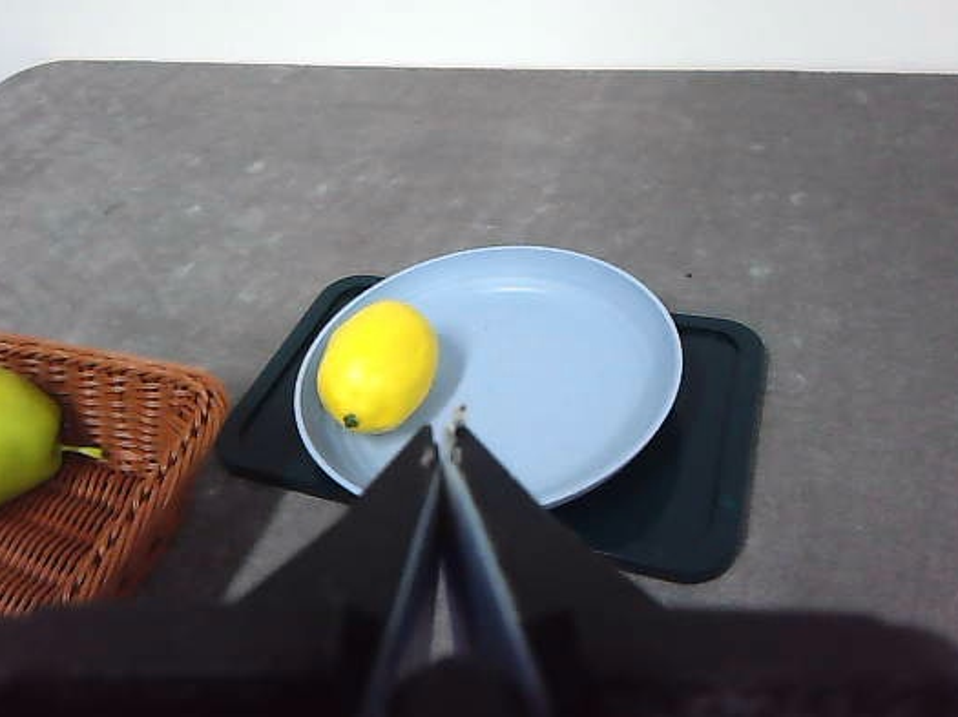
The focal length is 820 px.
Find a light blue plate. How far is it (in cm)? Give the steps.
Location: (561, 349)
Edges: (304, 359), (677, 385)
Span in the image = √((677 - 304)² + (385 - 359)²) = 374 px
Actual span ≈ 19.5 cm
Depth = focal length · actual span / span in the image = 820 · 19.5 / 374 = 42.8 cm
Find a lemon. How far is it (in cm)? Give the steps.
Location: (378, 367)
Edges: (331, 413), (425, 319)
Span in the image = √((425 - 331)² + (413 - 319)²) = 133 px
Actual span ≈ 6.8 cm
Depth = focal length · actual span / span in the image = 820 · 6.8 / 133 = 41.9 cm
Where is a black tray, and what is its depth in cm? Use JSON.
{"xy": [666, 517], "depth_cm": 36.4}
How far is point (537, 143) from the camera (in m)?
0.654
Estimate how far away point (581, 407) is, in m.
0.413
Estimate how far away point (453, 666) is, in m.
0.077
